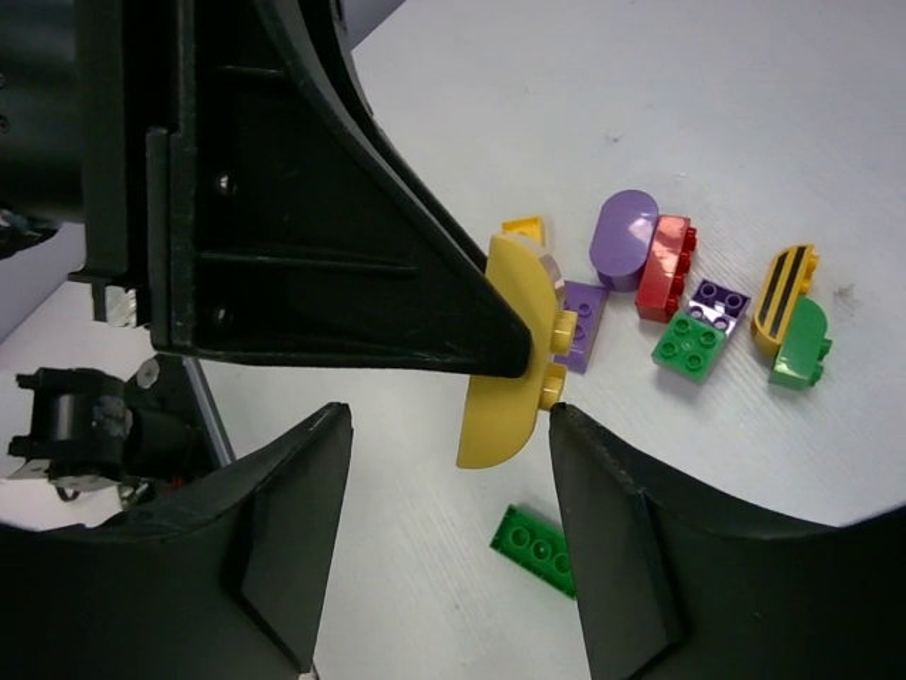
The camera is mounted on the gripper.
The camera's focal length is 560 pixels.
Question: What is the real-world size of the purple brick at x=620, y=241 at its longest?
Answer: Approx. 6.6 centimeters.

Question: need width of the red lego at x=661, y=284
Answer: Approx. 2.7 centimeters.

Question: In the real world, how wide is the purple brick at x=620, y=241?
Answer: Approx. 3.6 centimeters.

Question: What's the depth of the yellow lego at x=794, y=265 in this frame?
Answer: Approx. 32.0 centimeters.

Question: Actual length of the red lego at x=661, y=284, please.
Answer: Approx. 6.7 centimeters.

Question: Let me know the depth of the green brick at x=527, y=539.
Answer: Approx. 35.6 centimeters.

